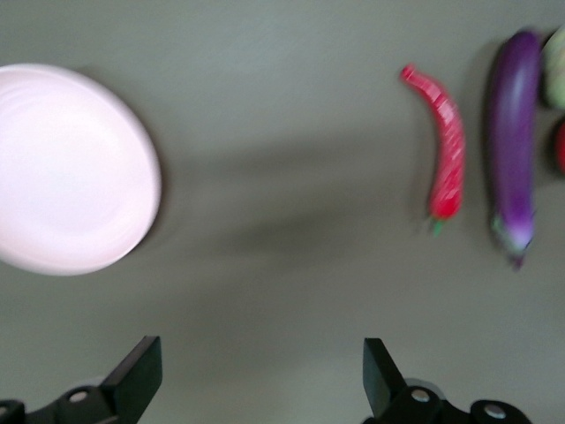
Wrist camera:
<question>The pink plate at (81, 177): offset from the fingertips, in the hand frame in inches? Tell me briefly.</question>
<answer>To get to the pink plate at (81, 177): 7.6 inches left, 3.4 inches up and 7.2 inches forward.</answer>
<question>The purple eggplant at (513, 96): offset from the fingertips, in the hand frame in inches? Tell me briefly.</question>
<answer>To get to the purple eggplant at (513, 96): 8.7 inches right, 6.3 inches up and 6.5 inches forward.</answer>
